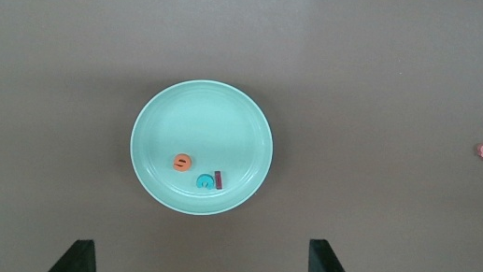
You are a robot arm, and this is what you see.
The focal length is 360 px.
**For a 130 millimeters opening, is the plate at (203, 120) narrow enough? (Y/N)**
N.

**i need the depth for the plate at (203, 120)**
52 centimeters.

